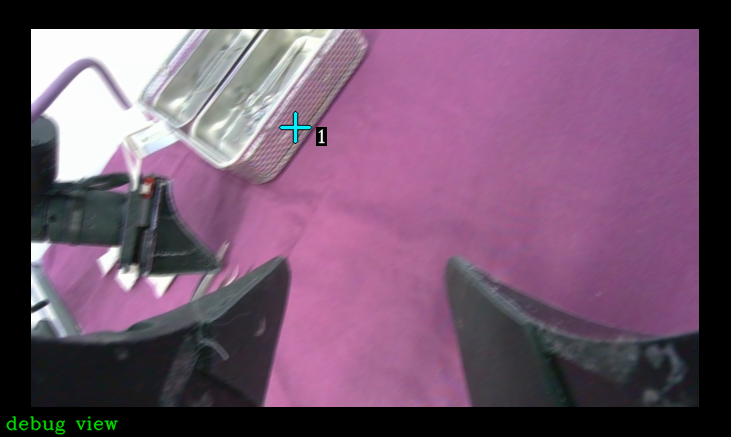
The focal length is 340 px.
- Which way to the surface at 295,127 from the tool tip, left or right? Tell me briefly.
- Left, judging by the image.
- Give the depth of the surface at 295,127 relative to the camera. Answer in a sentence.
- I'd say 16.2 in.
